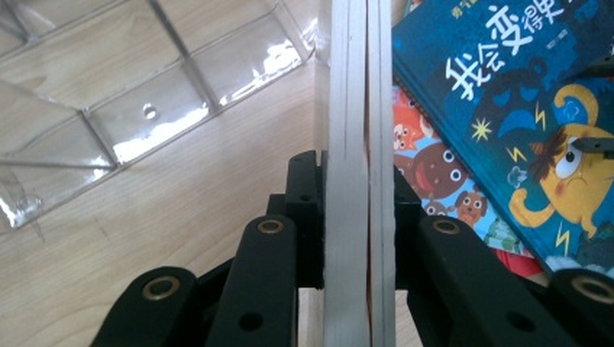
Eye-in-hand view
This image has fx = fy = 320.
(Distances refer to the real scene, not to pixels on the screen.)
As the crow flies, the spot at (151, 247) to the spot at (511, 94) is 293 mm.
From where the picture was taken, the spot at (139, 93) is about 222 mm away.
Going straight from the spot at (309, 240) to the spot at (513, 245) covers 239 mm.
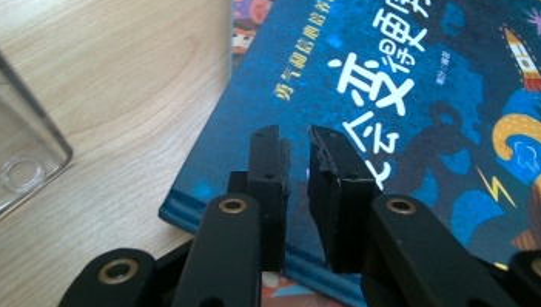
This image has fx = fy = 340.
As the crow flies, the spot at (295, 28) to the spot at (168, 207) is 104 mm.
From where the picture was taken, the spot at (2, 50) is about 147 mm away.
Going straight from the spot at (316, 82) to the spot at (2, 50) covers 143 mm.
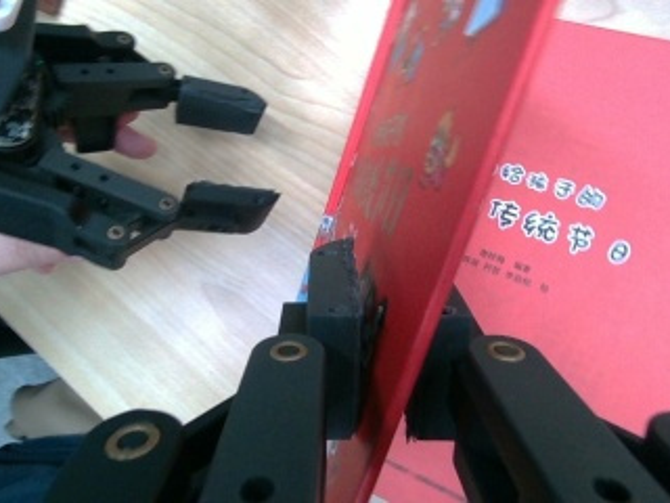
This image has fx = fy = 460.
As the crow flies, the spot at (382, 348) to the spot at (206, 252) is 203 mm.
From where the picture was taken, the spot at (382, 348) is about 83 mm away.
Going straight from the spot at (612, 315) to the spot at (350, 86) covers 162 mm.
